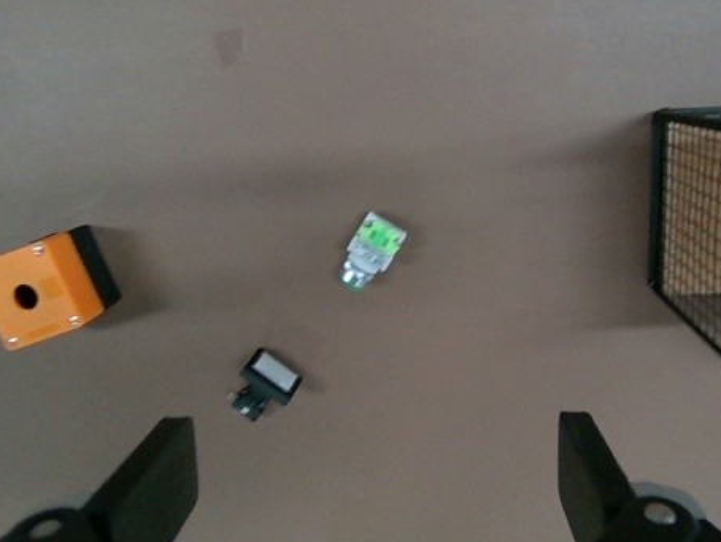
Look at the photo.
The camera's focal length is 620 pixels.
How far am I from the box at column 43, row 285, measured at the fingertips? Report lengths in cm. It measures 44.3 centimeters.
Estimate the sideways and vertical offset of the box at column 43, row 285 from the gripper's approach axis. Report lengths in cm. Go 29.5 centimeters to the left and 3.9 centimeters down.
